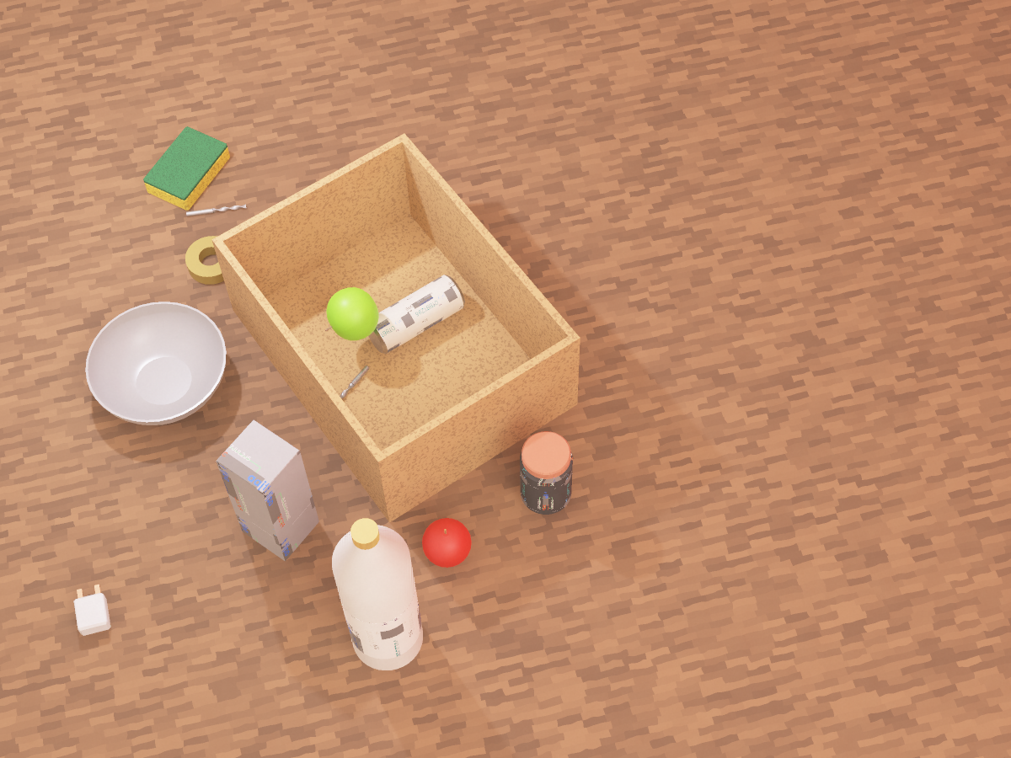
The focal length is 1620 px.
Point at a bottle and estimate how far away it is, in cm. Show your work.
Location: (378, 595)
Opposite edges: (341, 603), (414, 585)
Size in pixels = sqrt((414 - 341)^2 + (603 - 585)^2) = 75 px
Physical size ≈ 8.4 cm
Depth = focal length * physical size / size in pixels = 1620 * 8.4 / 75 = 181.4 cm
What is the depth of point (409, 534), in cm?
207.9
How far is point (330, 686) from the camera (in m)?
1.978
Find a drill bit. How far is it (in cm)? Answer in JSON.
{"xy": [355, 381], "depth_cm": 218.3}
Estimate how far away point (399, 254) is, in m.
2.294
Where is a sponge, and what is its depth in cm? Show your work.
Location: (186, 168)
Opposite edges: (162, 199), (211, 137)
Size in pixels = sqrt((211 - 162)^2 + (199 - 137)^2) = 79 px
Physical size ≈ 12.0 cm
Depth = focal length * physical size / size in pixels = 1620 * 12.0 / 79 = 246.1 cm
